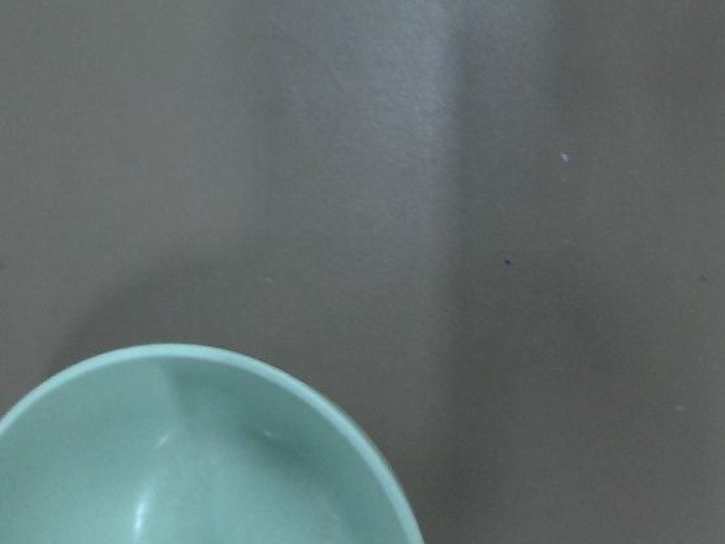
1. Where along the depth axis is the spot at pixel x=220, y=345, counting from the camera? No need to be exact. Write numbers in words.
twenty-one centimetres
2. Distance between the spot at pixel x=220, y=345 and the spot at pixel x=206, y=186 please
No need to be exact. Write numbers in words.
six centimetres
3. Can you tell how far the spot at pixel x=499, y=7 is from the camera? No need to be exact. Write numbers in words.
twenty-three centimetres
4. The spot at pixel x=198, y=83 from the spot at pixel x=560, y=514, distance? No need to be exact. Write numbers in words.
twenty centimetres
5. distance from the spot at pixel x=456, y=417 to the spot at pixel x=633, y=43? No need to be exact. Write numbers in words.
fifteen centimetres
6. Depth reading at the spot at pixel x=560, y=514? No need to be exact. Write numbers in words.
twenty-one centimetres
